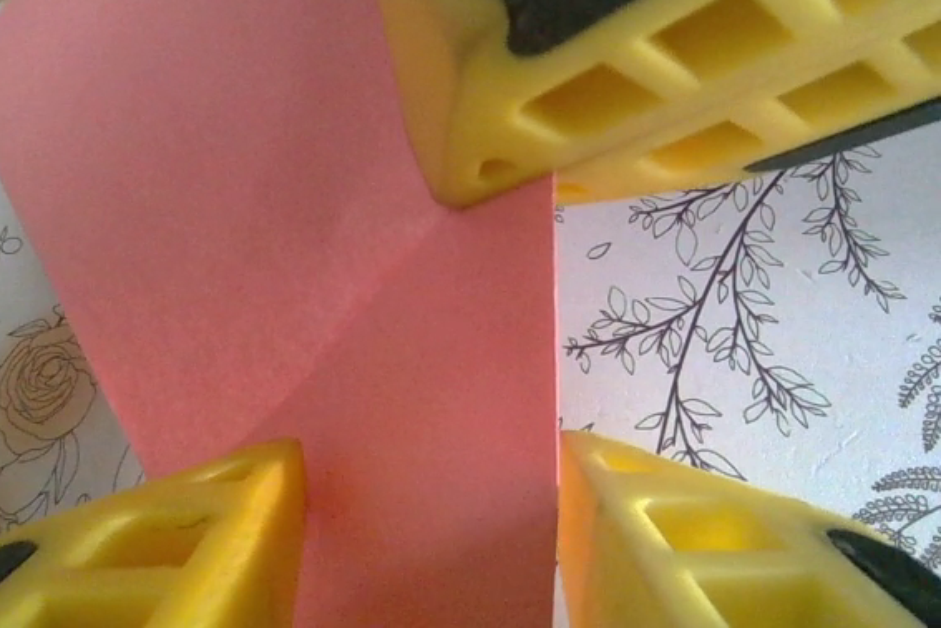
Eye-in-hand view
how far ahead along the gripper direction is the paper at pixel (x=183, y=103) 2.1 inches
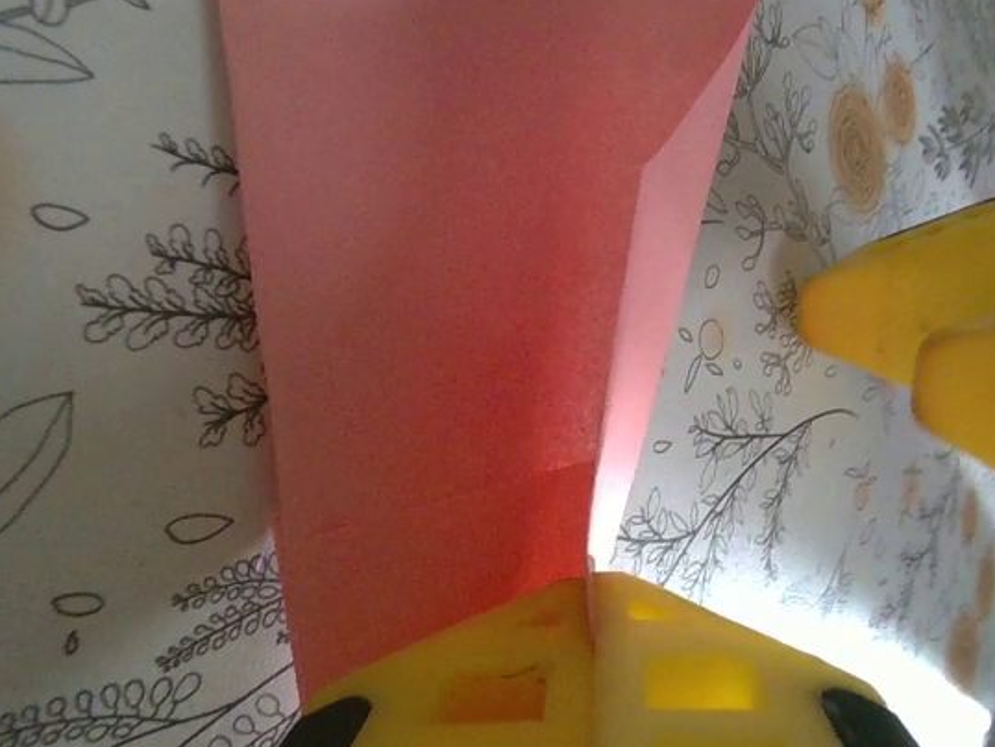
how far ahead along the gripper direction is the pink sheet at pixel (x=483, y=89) 1.8 inches
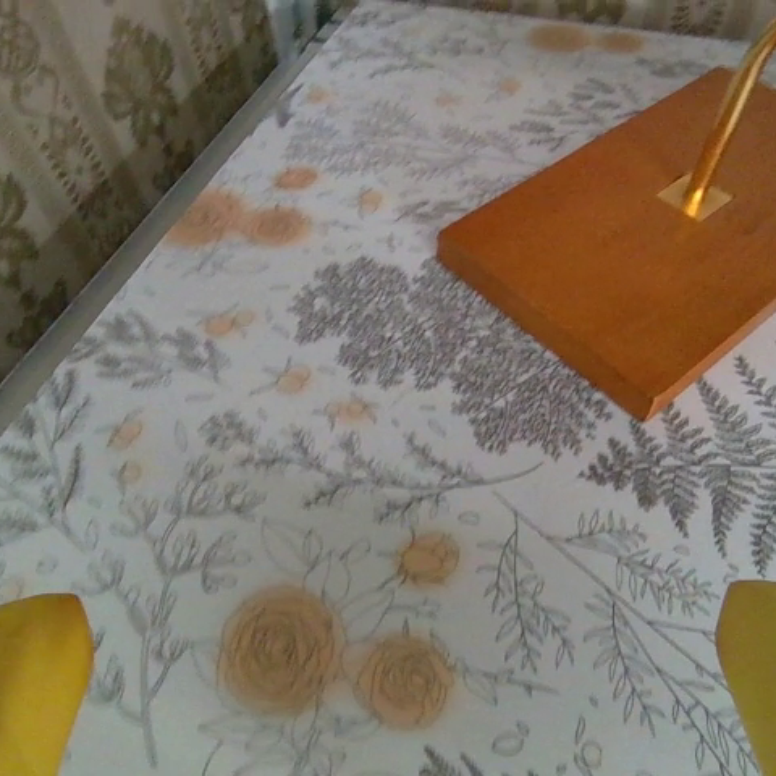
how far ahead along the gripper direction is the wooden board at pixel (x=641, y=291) 7.1 inches
